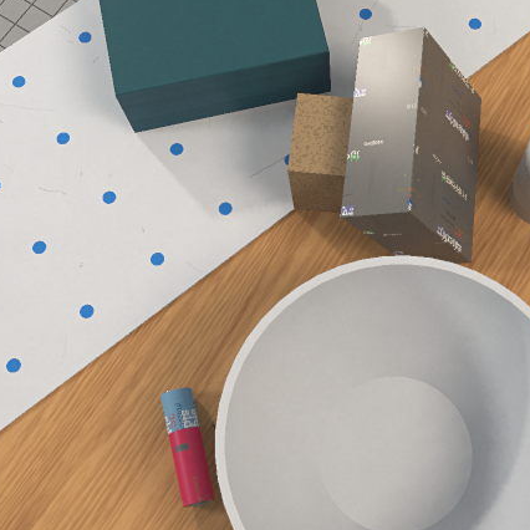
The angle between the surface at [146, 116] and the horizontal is 90 deg.
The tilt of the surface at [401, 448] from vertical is 90 deg.
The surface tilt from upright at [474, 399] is 31 deg.
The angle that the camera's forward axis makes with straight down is 17 deg.
